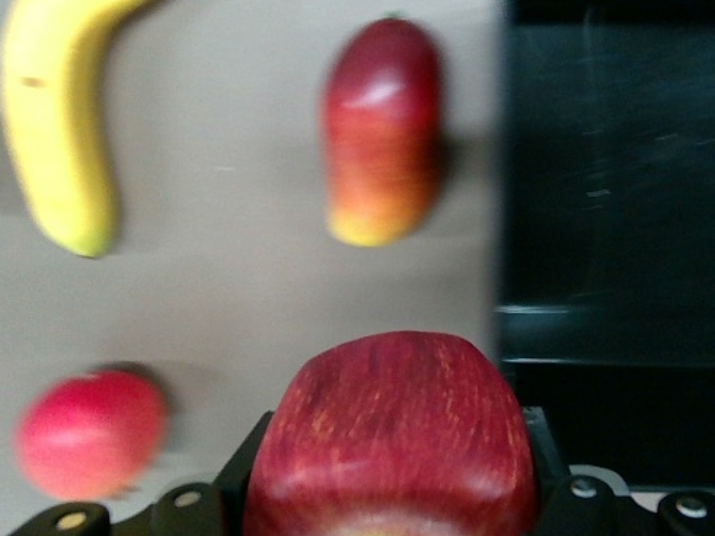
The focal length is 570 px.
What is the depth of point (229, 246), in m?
0.354
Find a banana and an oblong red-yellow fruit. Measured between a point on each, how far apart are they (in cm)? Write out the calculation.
Banana: at (60, 83), depth ≈ 29.4 cm
Oblong red-yellow fruit: at (383, 133), depth ≈ 26.8 cm
Offset across the image ≈ 17.6 cm
Depth offset = 29.4 - 26.8 = 2.6 cm
Distance = sqrt(offset across the image^2 + depth offset^2) = sqrt(17.6^2 + 2.6^2) = 17.8 cm
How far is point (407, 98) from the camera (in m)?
0.265
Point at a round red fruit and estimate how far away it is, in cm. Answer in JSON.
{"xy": [89, 433], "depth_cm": 33.1}
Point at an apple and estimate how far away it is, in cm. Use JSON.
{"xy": [389, 442], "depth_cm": 11.5}
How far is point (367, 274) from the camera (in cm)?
35.5
